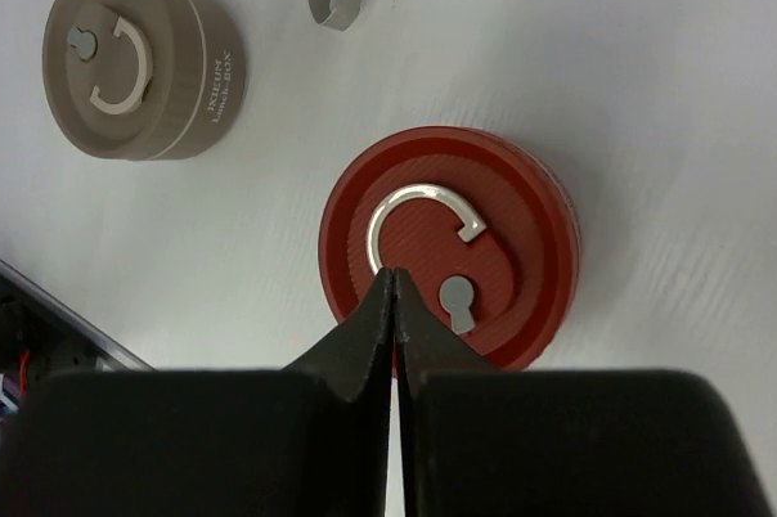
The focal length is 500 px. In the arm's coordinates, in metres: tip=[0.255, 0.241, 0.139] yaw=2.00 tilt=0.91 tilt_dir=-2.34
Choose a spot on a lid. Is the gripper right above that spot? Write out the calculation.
Lid: pixel (490, 220)
Where the gripper would land: (460, 253)
Offset right in the image ≈ 0.012 m
Offset up in the image ≈ 0.014 m
Image right, in the arm's axes = (cos(yaw), sin(yaw)) = (cos(2.00), sin(2.00)) = (-0.416, 0.909)
Image up, in the arm's axes = (-sin(yaw), cos(yaw)) = (-0.909, -0.416)
Move = offset right · image right + offset up · image up = 0.012 · (-0.416, 0.909) + 0.014 · (-0.909, -0.416) = (-0.018, 0.005) m
New position = tip + move = (0.255, 0.241) + (-0.018, 0.005) = (0.237, 0.246) m
Distance to move = √((-0.018)² + 0.005²) = 0.019 m
Lined up (within 0.02 m)? 0.019 < 0.02, so yes
